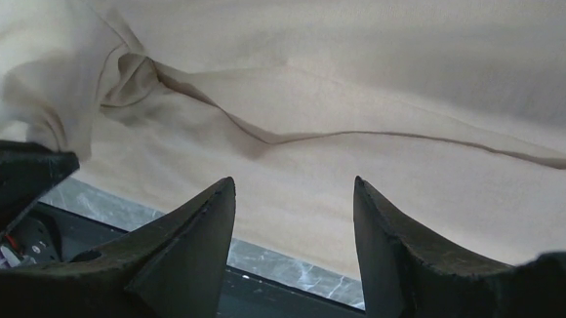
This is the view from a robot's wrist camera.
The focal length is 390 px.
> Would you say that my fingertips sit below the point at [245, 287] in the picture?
no
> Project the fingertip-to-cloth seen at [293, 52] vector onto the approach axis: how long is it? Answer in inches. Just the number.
3.3
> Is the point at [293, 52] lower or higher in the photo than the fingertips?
higher
